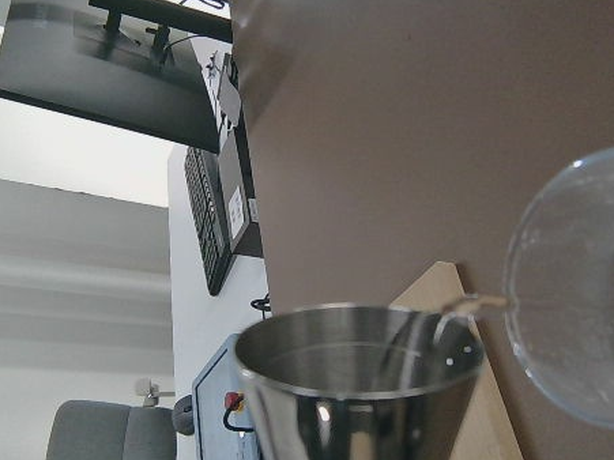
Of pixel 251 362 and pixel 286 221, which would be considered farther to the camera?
pixel 286 221

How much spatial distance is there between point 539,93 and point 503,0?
0.307ft

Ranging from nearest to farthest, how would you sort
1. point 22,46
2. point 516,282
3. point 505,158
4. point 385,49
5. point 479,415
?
point 516,282
point 479,415
point 505,158
point 385,49
point 22,46

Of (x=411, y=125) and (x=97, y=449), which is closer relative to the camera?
(x=411, y=125)

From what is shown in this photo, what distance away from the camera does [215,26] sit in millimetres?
1109

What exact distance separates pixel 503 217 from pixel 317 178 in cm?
29.9

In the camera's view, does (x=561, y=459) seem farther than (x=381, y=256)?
No

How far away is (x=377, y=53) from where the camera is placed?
63.5 centimetres

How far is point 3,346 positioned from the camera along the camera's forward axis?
2.583m

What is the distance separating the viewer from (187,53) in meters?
1.156

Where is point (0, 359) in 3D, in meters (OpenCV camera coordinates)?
(-1.233, 0.524, 2.543)

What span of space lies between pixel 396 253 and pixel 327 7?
35.9 cm

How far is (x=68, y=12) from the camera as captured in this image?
1.080 metres

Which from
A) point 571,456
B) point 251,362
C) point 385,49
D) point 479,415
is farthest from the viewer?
point 385,49

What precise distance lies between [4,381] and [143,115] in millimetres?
1997

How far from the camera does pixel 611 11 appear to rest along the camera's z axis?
0.390 m

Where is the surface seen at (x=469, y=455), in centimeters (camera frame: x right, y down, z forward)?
(10.7, 14.9, 42.0)

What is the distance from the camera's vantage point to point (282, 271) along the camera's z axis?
75.9 cm

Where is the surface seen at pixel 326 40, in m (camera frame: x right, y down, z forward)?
(0.023, -0.226, 0.751)

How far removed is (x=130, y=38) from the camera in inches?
43.15

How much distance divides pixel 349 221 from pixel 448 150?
0.508 feet

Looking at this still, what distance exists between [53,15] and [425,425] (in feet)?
3.443

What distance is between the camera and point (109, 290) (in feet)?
8.444
